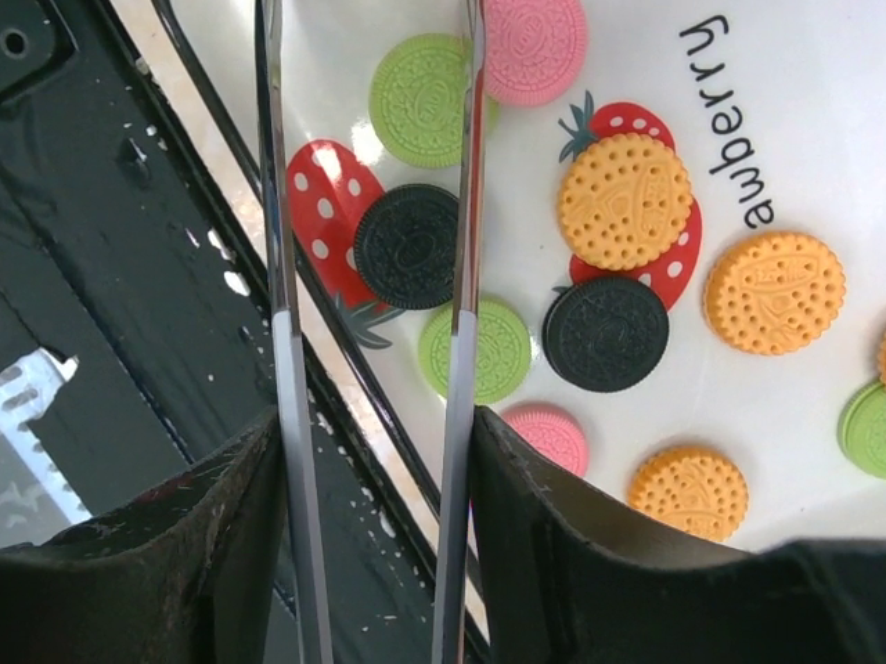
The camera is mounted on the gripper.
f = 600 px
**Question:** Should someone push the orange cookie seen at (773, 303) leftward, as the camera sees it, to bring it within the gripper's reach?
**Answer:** Yes.

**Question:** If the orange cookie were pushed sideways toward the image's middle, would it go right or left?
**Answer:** Left.

